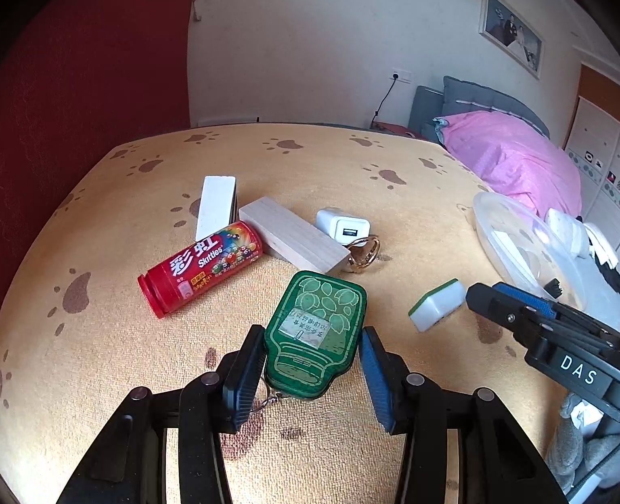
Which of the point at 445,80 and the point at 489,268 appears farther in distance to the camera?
the point at 445,80

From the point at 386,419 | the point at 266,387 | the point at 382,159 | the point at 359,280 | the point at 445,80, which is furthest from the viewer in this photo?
the point at 445,80

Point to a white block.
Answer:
(216, 207)

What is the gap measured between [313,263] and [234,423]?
4.38 inches

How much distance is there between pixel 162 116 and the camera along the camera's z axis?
0.760 meters

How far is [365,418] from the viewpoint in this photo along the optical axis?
0.376ft

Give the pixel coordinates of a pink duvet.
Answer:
(516, 158)

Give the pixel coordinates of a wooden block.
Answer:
(295,239)

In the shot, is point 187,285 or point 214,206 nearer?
point 187,285

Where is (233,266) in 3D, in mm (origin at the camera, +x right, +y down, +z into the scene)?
(-52, 9, 164)

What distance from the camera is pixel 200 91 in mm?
1199

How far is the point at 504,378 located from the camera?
5.14 inches

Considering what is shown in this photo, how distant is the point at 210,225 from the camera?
0.197 meters

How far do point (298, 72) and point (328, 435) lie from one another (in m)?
1.680

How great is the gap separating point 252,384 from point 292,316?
0.130 feet

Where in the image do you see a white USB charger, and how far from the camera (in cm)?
[342, 227], 18.0 cm

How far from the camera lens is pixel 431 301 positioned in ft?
0.471

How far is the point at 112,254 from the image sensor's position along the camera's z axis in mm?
176

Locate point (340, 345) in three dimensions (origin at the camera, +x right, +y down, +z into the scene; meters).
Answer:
(0.013, 0.041, 0.105)

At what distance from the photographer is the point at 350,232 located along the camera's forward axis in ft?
0.597

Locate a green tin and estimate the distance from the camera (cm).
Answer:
(316, 336), 10.8 cm

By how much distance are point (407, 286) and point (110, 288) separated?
0.797ft
